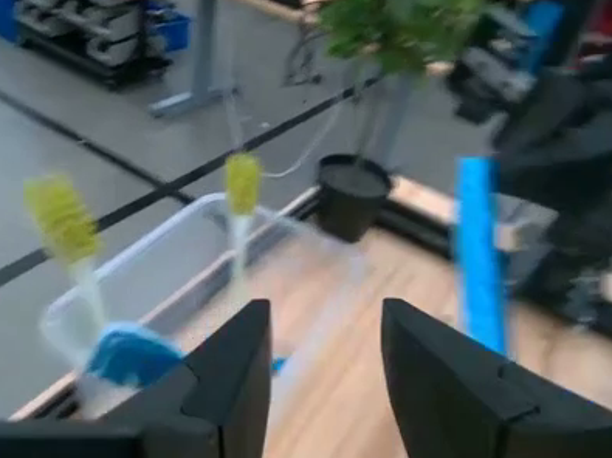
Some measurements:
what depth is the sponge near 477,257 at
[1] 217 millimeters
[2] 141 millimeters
1
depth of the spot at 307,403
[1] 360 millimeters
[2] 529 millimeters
2
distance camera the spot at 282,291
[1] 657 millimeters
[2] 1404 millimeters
1
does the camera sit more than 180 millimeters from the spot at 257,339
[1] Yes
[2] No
2
